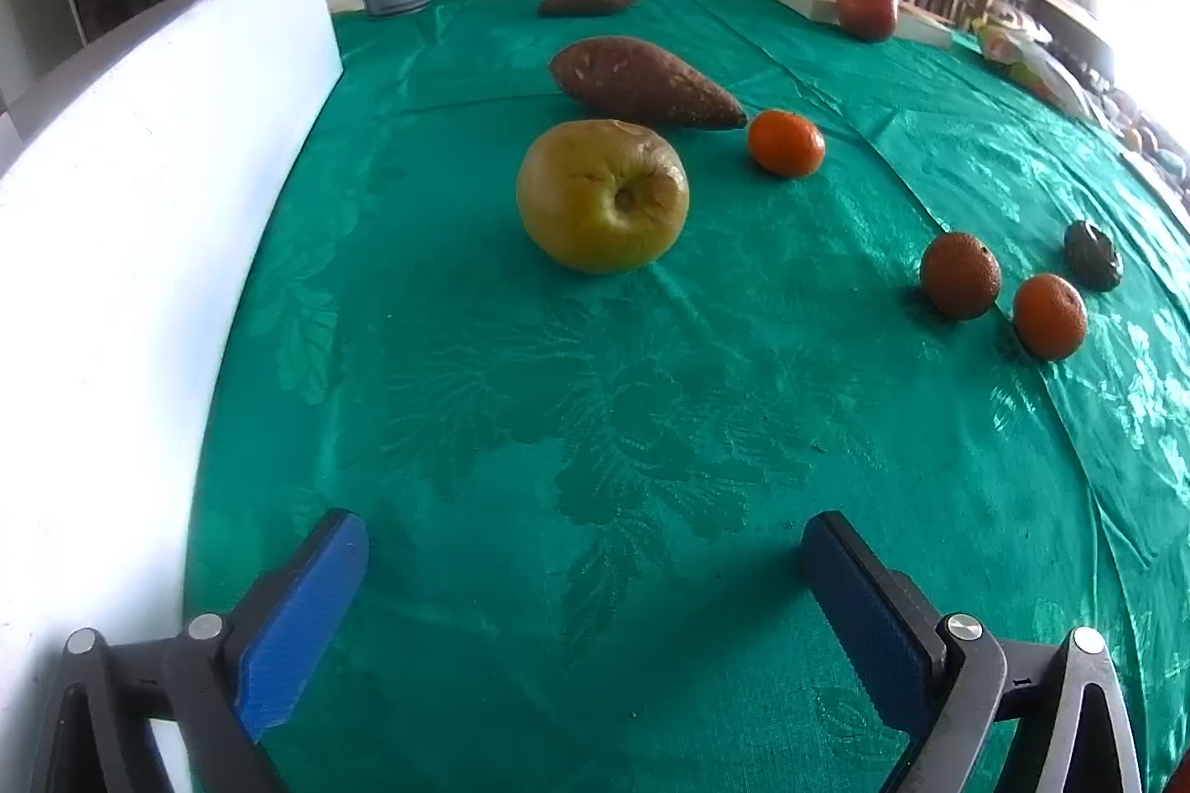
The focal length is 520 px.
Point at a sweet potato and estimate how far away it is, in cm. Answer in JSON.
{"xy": [628, 80], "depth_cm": 20.0}
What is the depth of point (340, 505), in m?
0.117
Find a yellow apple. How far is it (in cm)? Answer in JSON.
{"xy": [605, 193], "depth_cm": 13.2}
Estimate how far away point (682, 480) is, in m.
0.122
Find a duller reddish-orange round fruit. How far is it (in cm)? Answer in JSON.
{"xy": [958, 272], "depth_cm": 14.0}
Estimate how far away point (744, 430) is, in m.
0.130
